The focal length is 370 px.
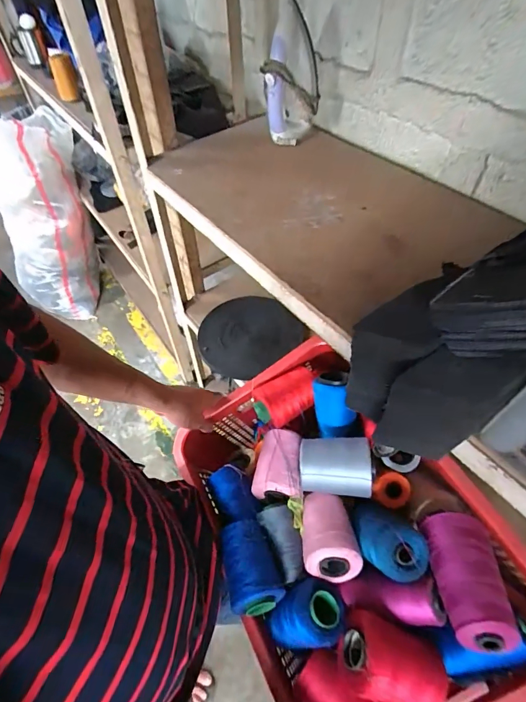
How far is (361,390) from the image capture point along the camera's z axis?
0.439 meters

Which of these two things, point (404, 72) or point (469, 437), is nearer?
point (469, 437)

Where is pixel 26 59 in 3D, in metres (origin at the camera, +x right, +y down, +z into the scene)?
(-0.924, -1.128, 1.419)

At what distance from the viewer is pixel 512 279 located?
315mm

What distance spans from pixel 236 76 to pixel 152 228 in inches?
22.43

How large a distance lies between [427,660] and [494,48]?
895mm

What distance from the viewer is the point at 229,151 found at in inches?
34.48

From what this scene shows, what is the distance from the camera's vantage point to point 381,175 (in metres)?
0.823

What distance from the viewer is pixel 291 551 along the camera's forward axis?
538mm

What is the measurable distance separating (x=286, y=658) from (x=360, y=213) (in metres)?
0.751

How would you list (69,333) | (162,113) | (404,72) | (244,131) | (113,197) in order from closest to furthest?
(69,333)
(404,72)
(162,113)
(244,131)
(113,197)

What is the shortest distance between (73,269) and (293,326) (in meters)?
1.376

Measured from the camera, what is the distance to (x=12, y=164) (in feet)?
5.025

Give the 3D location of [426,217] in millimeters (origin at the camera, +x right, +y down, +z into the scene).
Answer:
(301, -247, 727)

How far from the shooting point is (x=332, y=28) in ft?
2.774

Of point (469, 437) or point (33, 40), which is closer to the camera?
point (469, 437)

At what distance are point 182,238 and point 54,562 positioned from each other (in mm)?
975

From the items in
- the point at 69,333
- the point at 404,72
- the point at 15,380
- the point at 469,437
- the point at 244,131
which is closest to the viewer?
the point at 15,380

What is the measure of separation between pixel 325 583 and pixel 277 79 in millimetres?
919

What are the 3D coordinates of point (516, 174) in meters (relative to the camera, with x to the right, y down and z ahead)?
(0.443, -0.311, 0.703)

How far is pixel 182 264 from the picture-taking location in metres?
1.168

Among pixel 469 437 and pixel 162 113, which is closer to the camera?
pixel 469 437

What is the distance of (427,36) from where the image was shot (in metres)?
0.712
